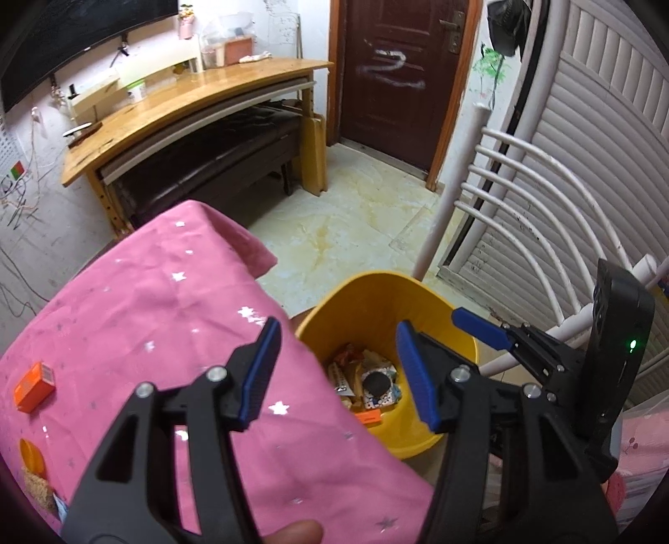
Compare the depth of the brown door seen at column 397, row 75 and the wooden desk seen at column 187, row 109; which is closer to the camera?
the wooden desk
Please report the distance between the lens and the yellow bin seen at column 368, row 301. (Unit: centimeters)
roughly 38.0 cm
Say which is more distant from the camera: the pink-clothed table seen at column 167, row 301 or the point at column 356, row 173.
the point at column 356, row 173
Which is further off, the point at column 317, row 119 or the point at column 278, row 373?
the point at column 317, row 119
Can you tell how far the point at column 289, row 227 is from the camera? (Unit: centimeters)
roughly 128.7 cm
Identify the one closer to the camera: the point at column 432, row 318 or the point at column 238, row 218.
the point at column 432, row 318
In this picture, how far from the camera is the point at column 426, row 149? (Unit: centimeters)
roughly 145.3 cm
